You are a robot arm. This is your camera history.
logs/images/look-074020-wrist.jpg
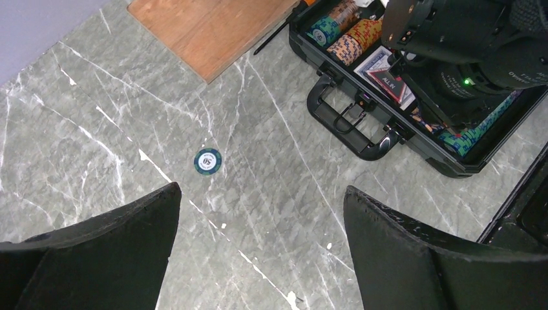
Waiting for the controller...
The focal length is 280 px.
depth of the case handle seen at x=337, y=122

I'd estimate 0.389 metres.

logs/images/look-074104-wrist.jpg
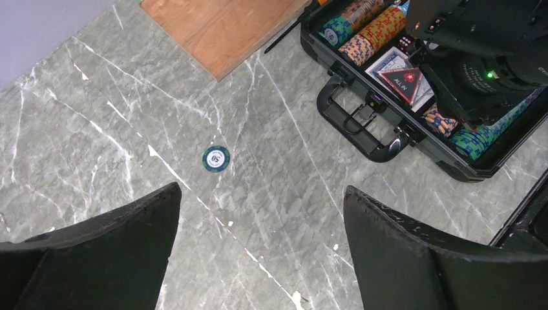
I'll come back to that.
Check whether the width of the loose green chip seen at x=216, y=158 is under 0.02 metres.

no

